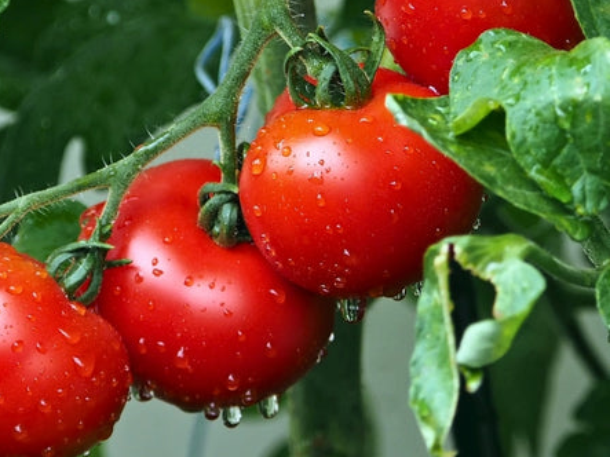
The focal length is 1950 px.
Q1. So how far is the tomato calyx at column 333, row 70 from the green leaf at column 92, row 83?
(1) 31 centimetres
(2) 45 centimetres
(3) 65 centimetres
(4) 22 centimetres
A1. (4)

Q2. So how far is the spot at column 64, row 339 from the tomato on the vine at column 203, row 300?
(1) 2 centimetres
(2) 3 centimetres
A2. (2)

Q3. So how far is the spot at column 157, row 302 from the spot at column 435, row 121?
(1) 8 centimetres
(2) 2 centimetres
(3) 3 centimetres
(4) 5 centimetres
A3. (1)

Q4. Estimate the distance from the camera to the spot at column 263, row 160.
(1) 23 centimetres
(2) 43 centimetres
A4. (2)

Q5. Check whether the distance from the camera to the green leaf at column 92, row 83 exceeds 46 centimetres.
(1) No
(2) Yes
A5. (2)

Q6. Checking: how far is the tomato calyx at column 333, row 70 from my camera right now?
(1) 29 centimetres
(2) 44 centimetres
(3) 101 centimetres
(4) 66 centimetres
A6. (2)

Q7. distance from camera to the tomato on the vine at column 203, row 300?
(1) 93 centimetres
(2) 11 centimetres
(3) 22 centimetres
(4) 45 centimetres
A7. (4)

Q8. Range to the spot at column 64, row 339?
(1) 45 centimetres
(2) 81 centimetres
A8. (1)

